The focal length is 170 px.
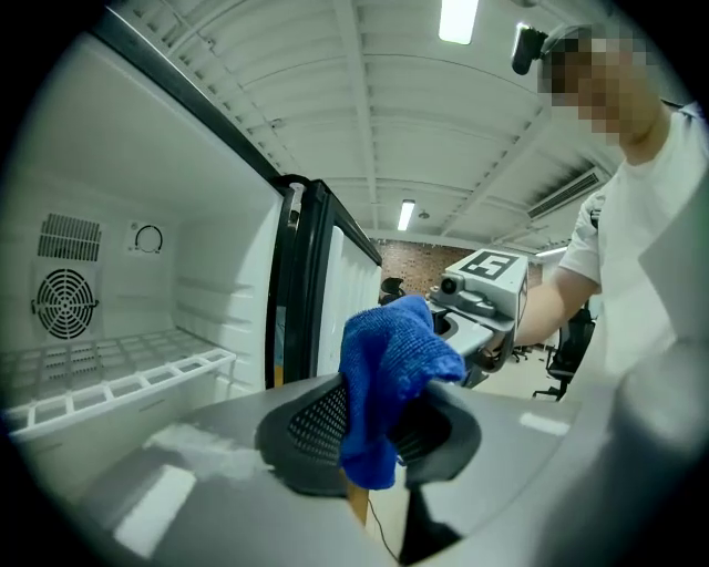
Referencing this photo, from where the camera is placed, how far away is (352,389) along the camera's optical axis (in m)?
0.09

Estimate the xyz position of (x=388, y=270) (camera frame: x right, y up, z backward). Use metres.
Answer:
(0.607, 0.382, -3.661)

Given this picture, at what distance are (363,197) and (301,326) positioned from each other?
3269mm

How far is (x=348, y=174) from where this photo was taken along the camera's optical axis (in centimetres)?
232.0

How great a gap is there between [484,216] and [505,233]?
961mm

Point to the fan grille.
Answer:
[64, 301]

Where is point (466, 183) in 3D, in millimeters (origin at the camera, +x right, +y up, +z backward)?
(1619, 1607, -2058)

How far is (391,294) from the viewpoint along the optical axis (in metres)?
1.58

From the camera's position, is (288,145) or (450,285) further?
(288,145)

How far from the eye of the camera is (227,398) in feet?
0.56

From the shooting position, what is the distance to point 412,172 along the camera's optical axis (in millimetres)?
2093

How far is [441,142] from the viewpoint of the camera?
147.4 centimetres

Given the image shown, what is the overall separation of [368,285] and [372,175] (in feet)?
7.67

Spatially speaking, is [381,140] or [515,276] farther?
[381,140]

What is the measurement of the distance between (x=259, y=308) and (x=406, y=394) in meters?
0.17

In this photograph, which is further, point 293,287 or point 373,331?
point 293,287

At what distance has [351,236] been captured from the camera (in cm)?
28.2

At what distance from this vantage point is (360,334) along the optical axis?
96 mm
